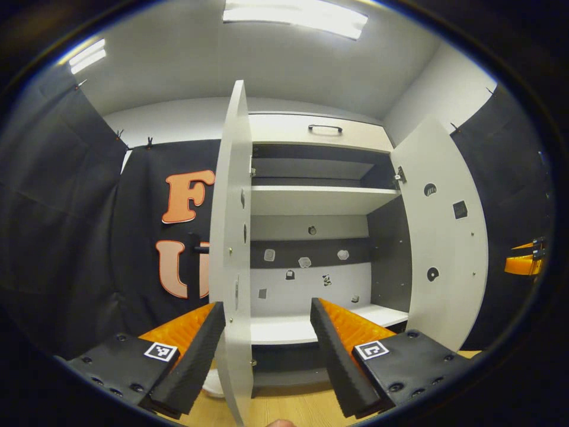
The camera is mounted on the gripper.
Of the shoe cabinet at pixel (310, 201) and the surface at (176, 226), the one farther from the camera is the surface at (176, 226).
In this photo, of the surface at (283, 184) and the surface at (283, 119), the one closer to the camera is the surface at (283, 119).
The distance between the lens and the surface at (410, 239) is 156 millimeters.
